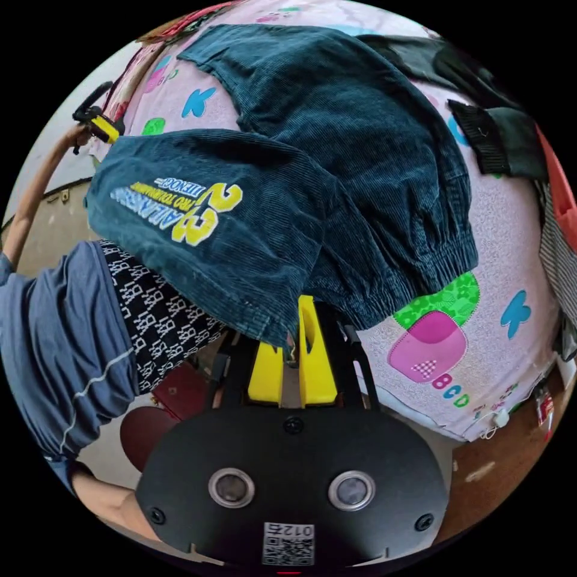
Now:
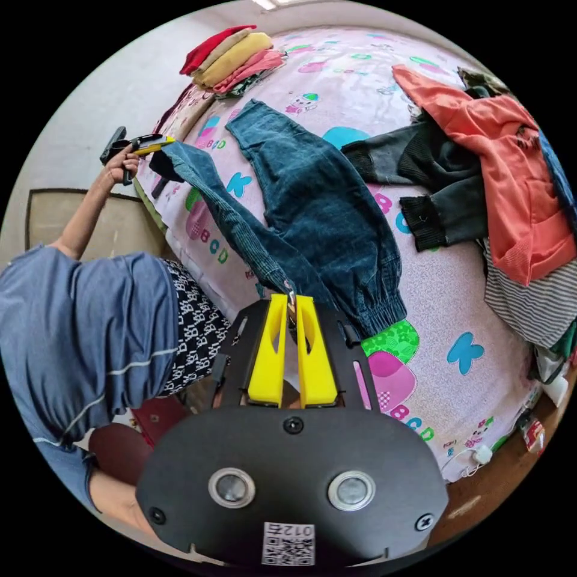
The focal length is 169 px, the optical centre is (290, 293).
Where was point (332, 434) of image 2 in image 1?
on the gripper
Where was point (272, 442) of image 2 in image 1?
on the gripper
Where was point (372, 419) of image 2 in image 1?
on the gripper
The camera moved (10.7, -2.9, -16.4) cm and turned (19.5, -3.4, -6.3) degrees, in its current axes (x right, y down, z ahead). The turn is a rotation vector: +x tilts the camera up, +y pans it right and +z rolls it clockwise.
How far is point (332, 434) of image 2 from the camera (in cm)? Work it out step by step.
In image 1: it moves with the camera, so can't triangulate
Depth by eye ≈ 4.2 cm
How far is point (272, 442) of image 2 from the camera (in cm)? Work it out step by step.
In image 1: it moves with the camera, so can't triangulate
Depth by eye ≈ 4.0 cm
